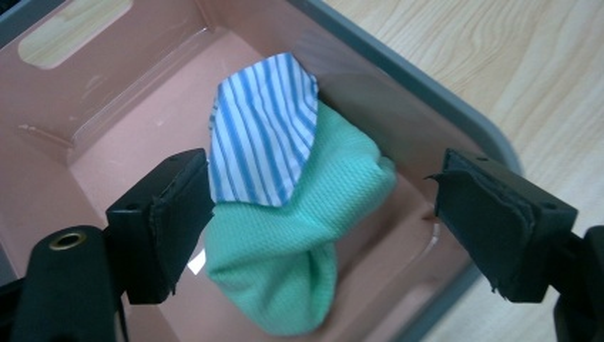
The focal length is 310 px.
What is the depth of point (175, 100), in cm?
24.9
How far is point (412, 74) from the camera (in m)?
0.132
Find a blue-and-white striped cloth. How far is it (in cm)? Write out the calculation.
Location: (264, 128)
Edges: (209, 125), (314, 132)
Size in the image = √((314 - 209)² + (132 - 125)²) = 105 px
Physical size ≈ 5.8 cm
Depth = focal length × physical size / size in the image = 310 × 5.8 / 105 = 17.1 cm
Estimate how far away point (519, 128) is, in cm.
20.5
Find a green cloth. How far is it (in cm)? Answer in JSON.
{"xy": [299, 241], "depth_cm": 15.2}
